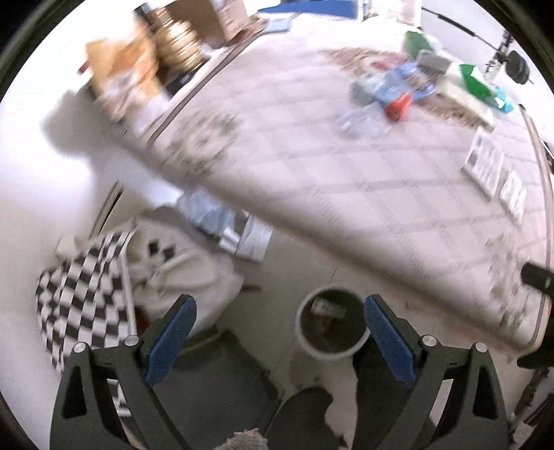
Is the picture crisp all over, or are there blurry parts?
Much of it looks blurry, especially the tabletop and the items on it, while the dark gripper parts at the bottom are sharper.
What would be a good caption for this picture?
A wide-angle view past dark gripper parts toward a cluttered, patterned table and the floor beneath it.
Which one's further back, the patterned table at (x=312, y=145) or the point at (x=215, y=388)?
The point at (x=215, y=388).
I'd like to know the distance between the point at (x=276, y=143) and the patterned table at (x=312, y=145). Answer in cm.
4.6 centimeters.
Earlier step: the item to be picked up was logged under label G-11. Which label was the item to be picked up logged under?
G-11
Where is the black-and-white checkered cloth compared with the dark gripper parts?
The checkered cloth is at the left, beside the left-hand gripper part.
